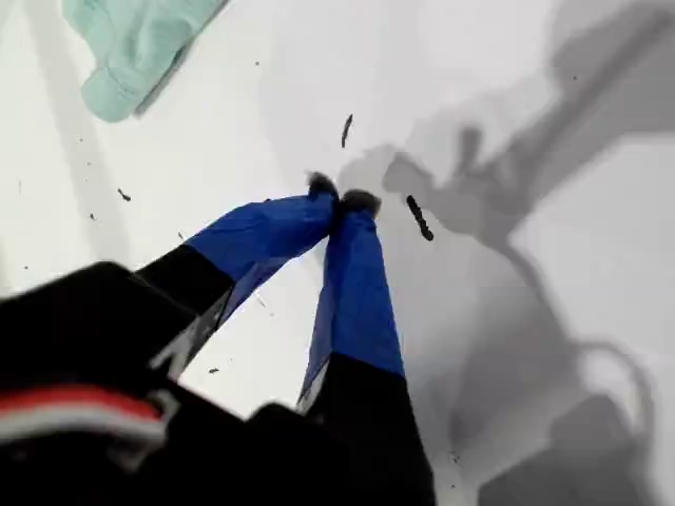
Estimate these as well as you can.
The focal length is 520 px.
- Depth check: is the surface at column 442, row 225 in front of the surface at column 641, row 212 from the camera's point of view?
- no
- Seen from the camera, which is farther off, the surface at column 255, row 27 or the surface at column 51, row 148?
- the surface at column 51, row 148
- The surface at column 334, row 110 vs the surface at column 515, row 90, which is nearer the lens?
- the surface at column 515, row 90
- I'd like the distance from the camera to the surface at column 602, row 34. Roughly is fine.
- 11 centimeters
